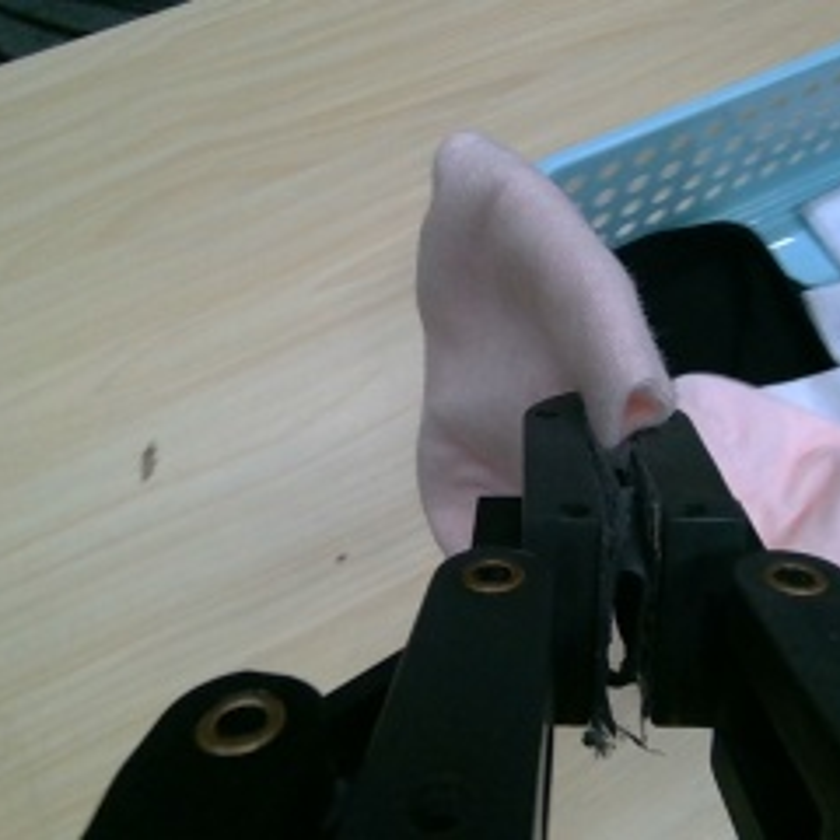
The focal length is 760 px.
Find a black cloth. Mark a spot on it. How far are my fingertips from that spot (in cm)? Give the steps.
Where the fingertips would meet: pixel (600, 470), depth ≈ 11.4 cm
Black cloth: pixel (719, 292), depth ≈ 33.5 cm
Ahead = object depth - fingertip depth = 33.5 - 11.4 = 22.1 cm
Right of the fingertips ≈ 7.1 cm
Down from the fingertips ≈ -6.4 cm
Total distance = sqrt(ahead^2 + right^2 + down^2) = sqrt(22.1^2 + 7.1^2 + (-6.4)^2) = 24.1 cm
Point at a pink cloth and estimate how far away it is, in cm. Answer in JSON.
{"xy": [526, 299], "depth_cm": 12.5}
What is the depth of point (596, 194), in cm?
29.0
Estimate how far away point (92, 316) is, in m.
0.326
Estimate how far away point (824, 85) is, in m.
0.302
